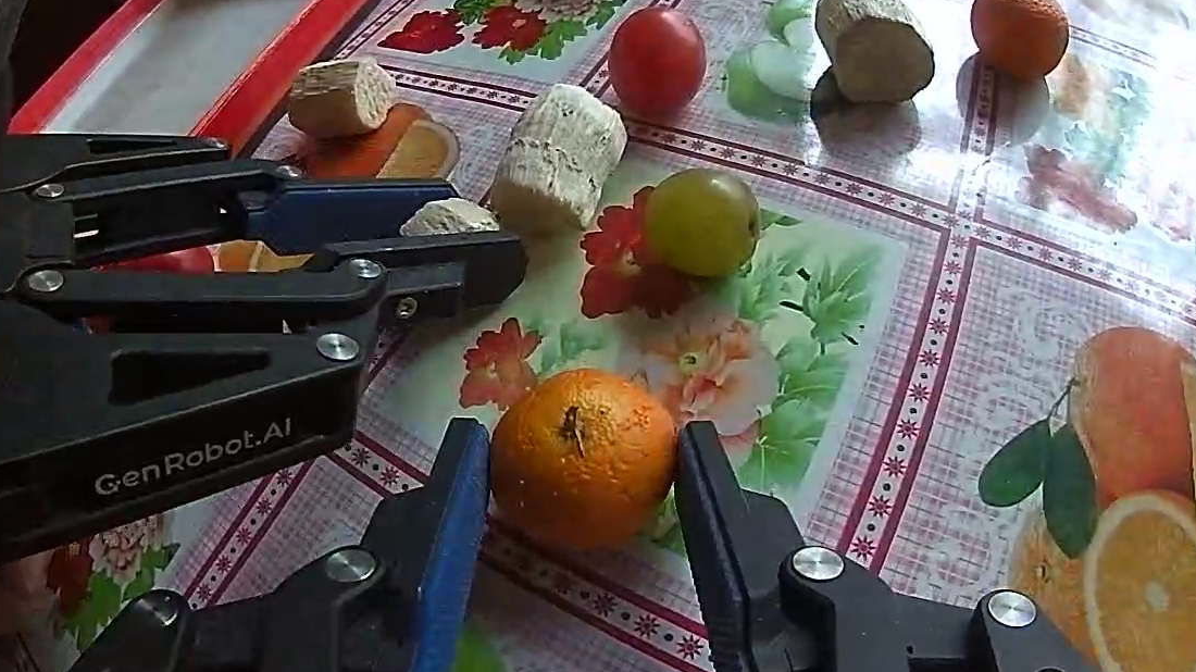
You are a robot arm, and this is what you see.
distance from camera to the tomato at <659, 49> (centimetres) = 18.4
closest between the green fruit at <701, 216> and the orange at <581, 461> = orange
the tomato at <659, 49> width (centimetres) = 2.9
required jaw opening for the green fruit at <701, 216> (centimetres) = 2.7
